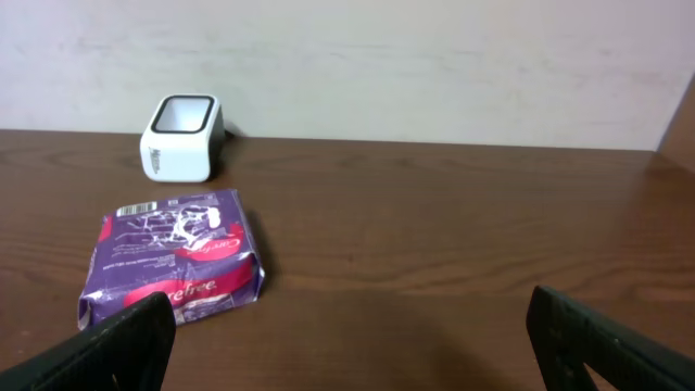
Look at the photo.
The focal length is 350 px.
* **measured distance the surface at (498, 120) to the surface at (426, 154):** 14 cm
* **range to the surface at (610, 340):** 7 cm
* **the surface at (243, 178)–the surface at (610, 340) distance:** 46 cm
* **distance camera to the surface at (498, 120):** 59 cm
